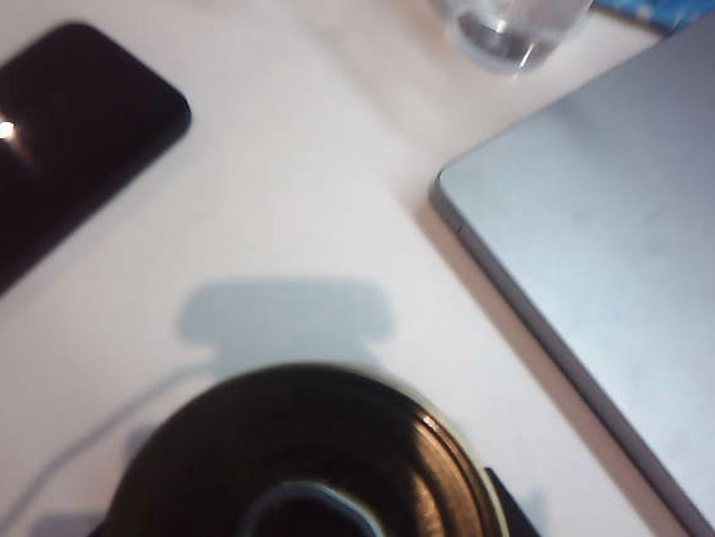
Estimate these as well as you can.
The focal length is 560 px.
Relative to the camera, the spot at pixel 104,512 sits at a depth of 0.211 m.
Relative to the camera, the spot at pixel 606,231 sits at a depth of 0.244 m.
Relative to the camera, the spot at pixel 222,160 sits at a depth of 0.266 m.
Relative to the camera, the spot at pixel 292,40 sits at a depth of 0.293 m.
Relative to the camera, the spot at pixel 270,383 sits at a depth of 0.082 m.
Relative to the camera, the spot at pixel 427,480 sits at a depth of 0.078 m.
